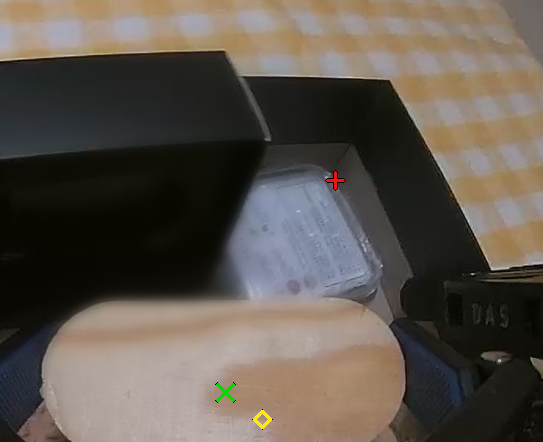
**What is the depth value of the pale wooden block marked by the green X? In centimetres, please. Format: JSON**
{"result_cm": 12.8}

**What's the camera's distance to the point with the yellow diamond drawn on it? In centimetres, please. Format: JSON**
{"result_cm": 12.6}

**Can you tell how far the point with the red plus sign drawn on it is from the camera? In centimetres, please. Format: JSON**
{"result_cm": 31.1}

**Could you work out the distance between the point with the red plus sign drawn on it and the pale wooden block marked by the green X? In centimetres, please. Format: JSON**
{"result_cm": 19.7}

